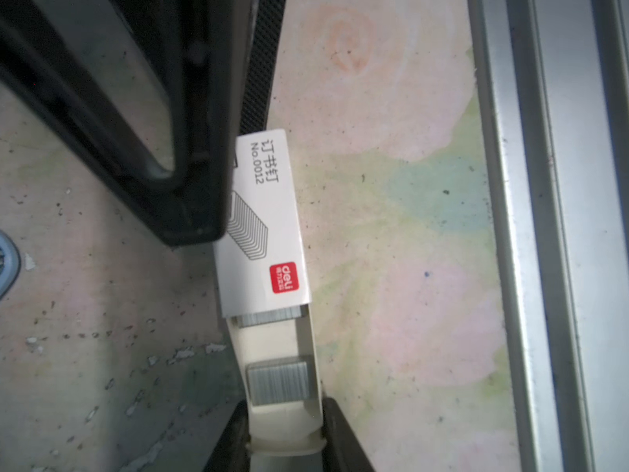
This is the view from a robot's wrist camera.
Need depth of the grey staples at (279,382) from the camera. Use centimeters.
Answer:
8.4 centimeters from the camera.
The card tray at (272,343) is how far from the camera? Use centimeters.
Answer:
About 8.8 centimeters.
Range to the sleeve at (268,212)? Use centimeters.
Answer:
The depth is 8.5 centimeters.
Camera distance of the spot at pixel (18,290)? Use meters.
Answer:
Its depth is about 0.094 meters.
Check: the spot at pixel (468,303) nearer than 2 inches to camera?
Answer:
no
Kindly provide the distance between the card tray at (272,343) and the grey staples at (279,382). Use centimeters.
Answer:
About 1.2 centimeters.
